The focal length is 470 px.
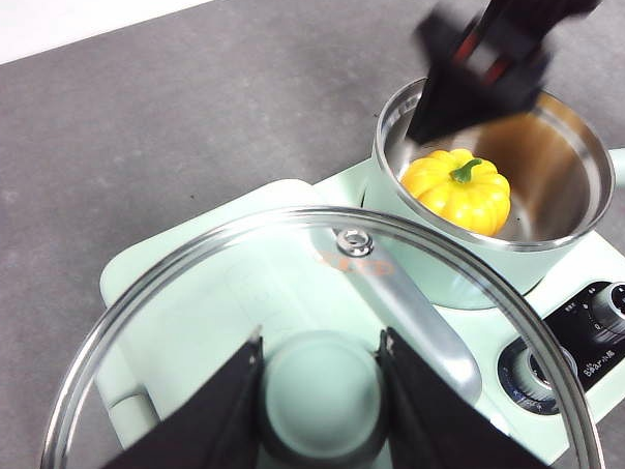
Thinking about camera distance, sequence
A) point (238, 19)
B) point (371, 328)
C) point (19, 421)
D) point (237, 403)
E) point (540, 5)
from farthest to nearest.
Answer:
1. point (238, 19)
2. point (19, 421)
3. point (371, 328)
4. point (540, 5)
5. point (237, 403)

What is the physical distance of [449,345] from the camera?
249 millimetres

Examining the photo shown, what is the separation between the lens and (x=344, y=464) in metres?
0.094

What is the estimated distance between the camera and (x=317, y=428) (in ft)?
0.314

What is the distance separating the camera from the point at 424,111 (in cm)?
30.7

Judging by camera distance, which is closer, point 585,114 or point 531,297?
point 531,297

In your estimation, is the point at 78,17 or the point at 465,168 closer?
the point at 465,168

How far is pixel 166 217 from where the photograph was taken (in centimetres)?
43.8

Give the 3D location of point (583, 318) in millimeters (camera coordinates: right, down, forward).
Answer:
(192, 60, 332)

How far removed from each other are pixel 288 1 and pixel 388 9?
0.454 feet

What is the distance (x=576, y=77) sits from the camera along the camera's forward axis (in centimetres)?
58.5

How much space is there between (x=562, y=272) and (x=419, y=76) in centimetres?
31.5

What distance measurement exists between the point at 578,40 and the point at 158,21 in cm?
55.7

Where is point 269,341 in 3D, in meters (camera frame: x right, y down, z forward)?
(-0.026, 0.065, 0.285)

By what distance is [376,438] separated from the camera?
9.7 cm

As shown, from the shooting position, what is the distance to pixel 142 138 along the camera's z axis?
1.616ft

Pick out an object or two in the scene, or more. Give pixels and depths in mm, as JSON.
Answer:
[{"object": "glossy yellow-orange ribbed pumpkin", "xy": [458, 191], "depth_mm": 334}]

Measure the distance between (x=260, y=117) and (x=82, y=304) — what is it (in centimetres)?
26.2
